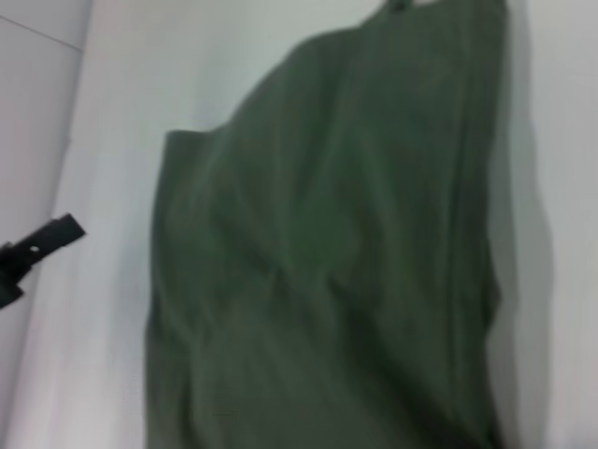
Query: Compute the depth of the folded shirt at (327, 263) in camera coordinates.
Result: approximately 25.0 centimeters
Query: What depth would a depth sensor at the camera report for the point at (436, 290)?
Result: approximately 21.0 centimeters
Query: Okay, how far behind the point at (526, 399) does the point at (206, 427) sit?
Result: approximately 9.1 centimeters
